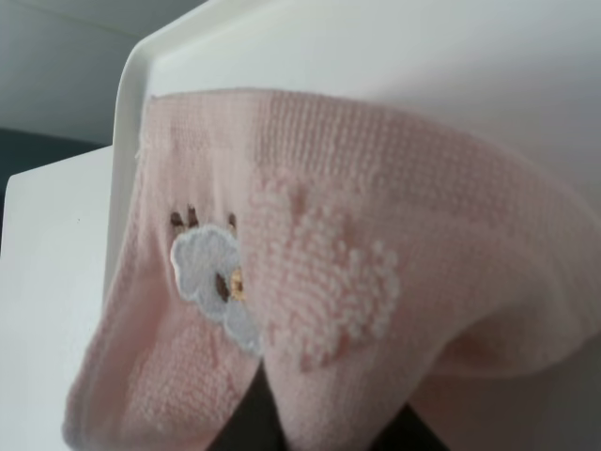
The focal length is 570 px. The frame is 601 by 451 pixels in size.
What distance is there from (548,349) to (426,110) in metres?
0.073

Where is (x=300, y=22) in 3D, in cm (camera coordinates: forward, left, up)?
(20.8, 0.1, 7.4)

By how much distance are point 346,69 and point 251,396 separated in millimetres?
126

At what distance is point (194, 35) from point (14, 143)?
1.764 ft

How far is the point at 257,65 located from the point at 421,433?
0.174 metres

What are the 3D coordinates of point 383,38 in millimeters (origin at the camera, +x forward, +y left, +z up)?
(176, -24, 58)

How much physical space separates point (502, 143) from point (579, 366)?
55 mm

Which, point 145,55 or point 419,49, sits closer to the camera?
point 419,49

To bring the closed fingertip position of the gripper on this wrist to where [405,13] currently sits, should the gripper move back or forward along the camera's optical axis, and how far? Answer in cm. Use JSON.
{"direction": "forward", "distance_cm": 5.0}

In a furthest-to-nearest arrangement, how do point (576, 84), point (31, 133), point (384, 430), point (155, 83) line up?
point (31, 133) → point (155, 83) → point (576, 84) → point (384, 430)

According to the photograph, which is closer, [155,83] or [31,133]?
[155,83]

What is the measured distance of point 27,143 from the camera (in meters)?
0.718

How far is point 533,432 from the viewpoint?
0.133 meters

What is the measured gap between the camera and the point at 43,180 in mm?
469

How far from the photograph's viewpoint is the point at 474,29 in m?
0.152

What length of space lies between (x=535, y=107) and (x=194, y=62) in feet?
0.578

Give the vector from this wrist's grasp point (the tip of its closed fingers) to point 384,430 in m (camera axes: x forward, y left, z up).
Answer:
(-0.030, -0.010, -0.002)

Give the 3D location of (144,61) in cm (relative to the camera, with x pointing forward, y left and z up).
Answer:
(30.8, 8.5, 8.9)

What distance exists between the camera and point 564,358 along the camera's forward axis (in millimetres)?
126

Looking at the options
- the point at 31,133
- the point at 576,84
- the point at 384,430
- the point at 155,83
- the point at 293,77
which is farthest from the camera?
the point at 31,133

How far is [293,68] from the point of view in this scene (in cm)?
21.0

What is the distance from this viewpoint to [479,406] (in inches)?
5.57

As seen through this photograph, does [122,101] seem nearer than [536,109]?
No

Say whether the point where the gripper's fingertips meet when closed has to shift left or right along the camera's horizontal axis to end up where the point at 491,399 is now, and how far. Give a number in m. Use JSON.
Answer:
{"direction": "right", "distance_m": 0.043}

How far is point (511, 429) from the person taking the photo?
0.447 ft

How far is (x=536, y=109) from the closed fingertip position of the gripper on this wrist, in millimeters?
81

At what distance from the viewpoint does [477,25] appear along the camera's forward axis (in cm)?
15.2
